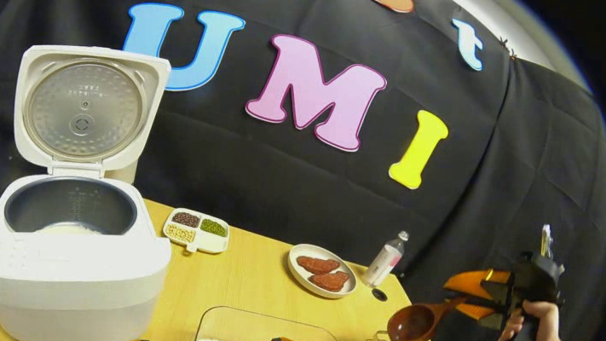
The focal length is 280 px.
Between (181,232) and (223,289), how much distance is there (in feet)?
0.66

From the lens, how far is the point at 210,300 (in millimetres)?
425

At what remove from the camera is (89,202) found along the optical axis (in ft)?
1.22

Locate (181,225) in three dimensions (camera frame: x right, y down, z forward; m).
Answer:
(-0.296, 0.152, 0.607)

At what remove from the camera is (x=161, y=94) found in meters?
0.39

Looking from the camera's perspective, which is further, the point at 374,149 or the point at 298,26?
the point at 374,149

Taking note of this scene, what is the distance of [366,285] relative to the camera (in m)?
0.75

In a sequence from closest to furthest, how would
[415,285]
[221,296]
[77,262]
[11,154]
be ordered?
[77,262]
[221,296]
[11,154]
[415,285]

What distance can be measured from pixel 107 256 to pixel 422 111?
0.95 metres

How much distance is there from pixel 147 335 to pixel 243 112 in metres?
0.66

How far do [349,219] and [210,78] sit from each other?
66.2 centimetres

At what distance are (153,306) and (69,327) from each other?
0.11 m

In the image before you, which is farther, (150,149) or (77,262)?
(150,149)

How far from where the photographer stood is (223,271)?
1.743 ft

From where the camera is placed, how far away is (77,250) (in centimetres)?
17.4

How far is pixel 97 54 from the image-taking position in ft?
0.95

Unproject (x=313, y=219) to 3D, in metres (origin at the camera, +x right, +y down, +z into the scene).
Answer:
(0.036, 0.178, 0.882)

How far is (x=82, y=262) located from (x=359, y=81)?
828 millimetres

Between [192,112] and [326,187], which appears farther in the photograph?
[326,187]

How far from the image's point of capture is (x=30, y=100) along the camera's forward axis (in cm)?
24.8

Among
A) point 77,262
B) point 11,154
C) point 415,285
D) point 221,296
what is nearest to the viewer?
point 77,262

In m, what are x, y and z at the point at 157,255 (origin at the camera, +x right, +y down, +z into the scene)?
(-0.144, 0.096, 0.231)

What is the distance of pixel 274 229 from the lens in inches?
33.71
